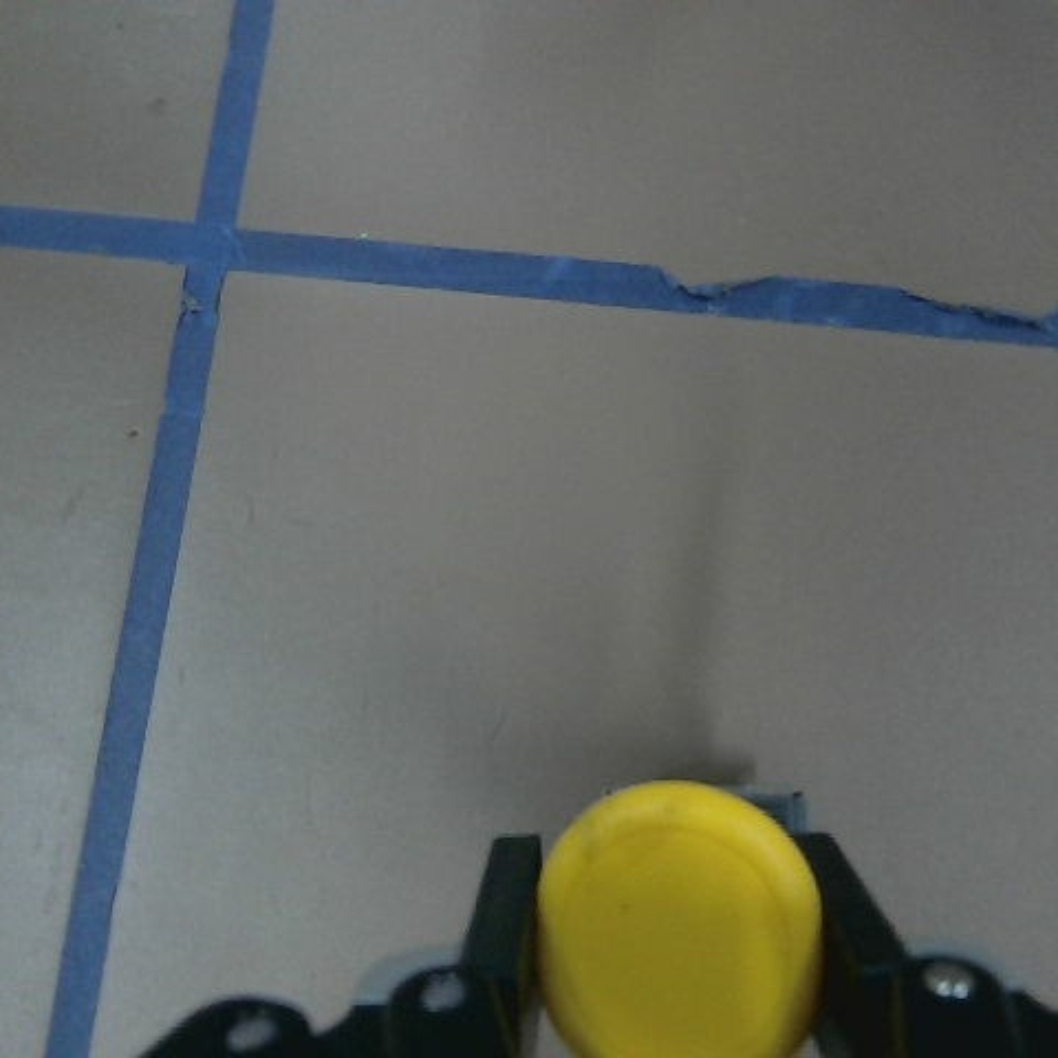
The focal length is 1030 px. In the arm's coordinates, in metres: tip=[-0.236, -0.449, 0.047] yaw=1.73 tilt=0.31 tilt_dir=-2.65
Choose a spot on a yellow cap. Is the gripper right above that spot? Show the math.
Yellow cap: at (686, 913)
Spot straight below the gripper: (661, 897)
Error right in the image: about 0.004 m
Error up in the image: about 0.002 m
Image right, in the arm's axes = (cos(yaw), sin(yaw)) = (cos(1.73), sin(1.73)) = (-0.159, 0.987)
Image up, in the arm's axes = (-sin(yaw), cos(yaw)) = (-0.987, -0.159)
Move = error right * image right + error up * image up = 0.004 * (-0.159, 0.987) + 0.002 * (-0.987, -0.159) = (-0.003, 0.004) m
New position = tip + move = (-0.236, -0.449) + (-0.003, 0.004) = (-0.239, -0.445) m
Length of the move = sqrt((-0.003)^2 + 0.004^2) = 0.005 m
Lined up (within 0.02 m)? 0.005 < 0.02, so yes
